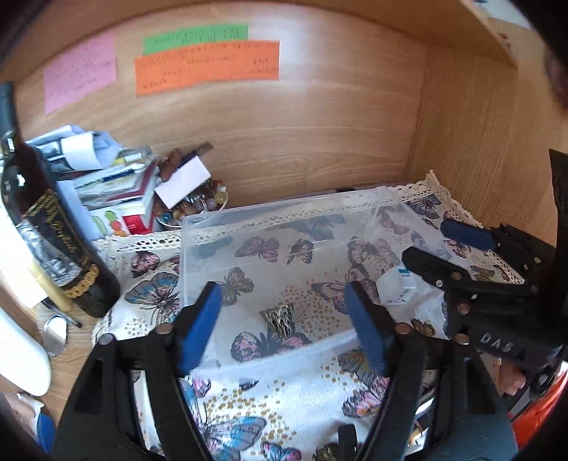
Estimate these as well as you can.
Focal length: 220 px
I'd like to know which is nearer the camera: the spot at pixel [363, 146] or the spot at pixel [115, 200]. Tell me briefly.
It looks like the spot at pixel [115, 200] is nearer.

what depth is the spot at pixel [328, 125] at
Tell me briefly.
Its depth is about 13.3 inches.

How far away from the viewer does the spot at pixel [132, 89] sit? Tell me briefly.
7.8 inches, roughly.

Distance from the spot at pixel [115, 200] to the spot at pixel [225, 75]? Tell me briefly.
About 8.5 inches, straight-line.

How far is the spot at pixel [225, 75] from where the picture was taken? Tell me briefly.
Around 9.4 inches.

